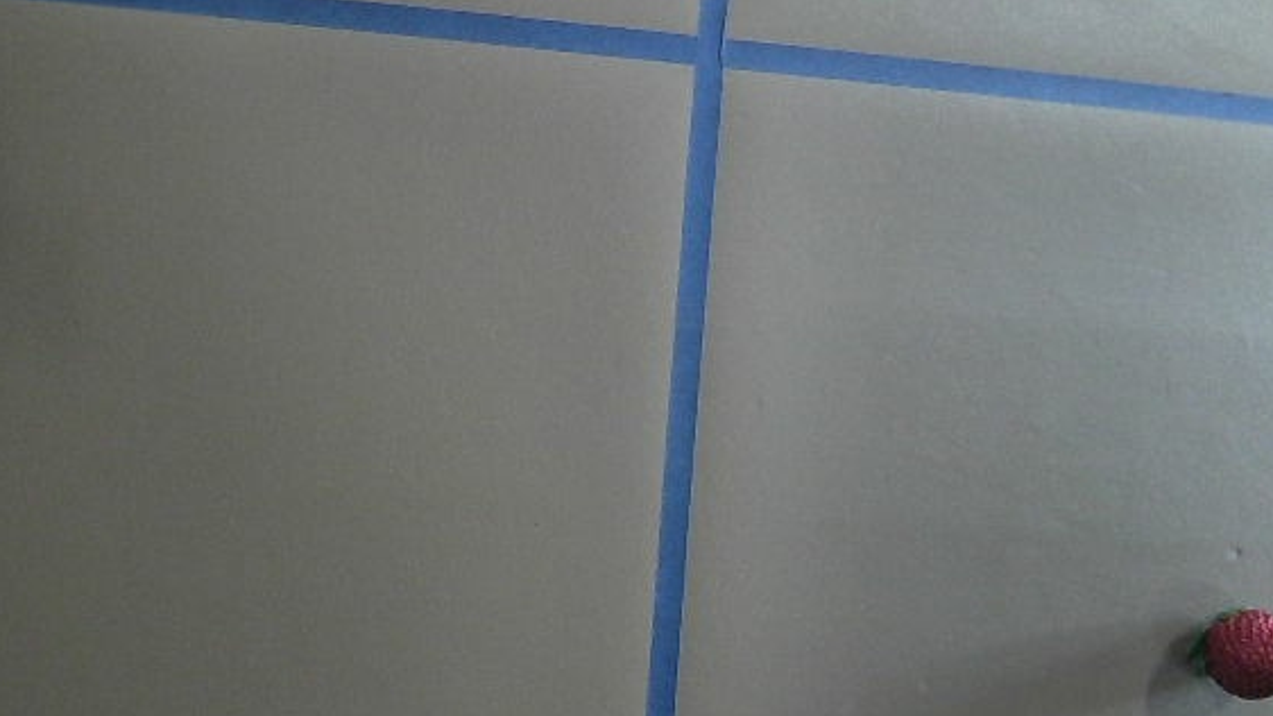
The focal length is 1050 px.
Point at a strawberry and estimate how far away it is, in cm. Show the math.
Pixel: (1246, 646)
Edges: (1243, 610), (1243, 696)
Span in the image = 696 - 610 = 86 px
Actual span ≈ 2.9 cm
Distance = focal length · actual span / span in the image = 1050 · 2.9 / 86 = 35.4 cm
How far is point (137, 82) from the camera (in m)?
0.341
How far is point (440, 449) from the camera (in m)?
0.354
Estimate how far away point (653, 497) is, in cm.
36.1
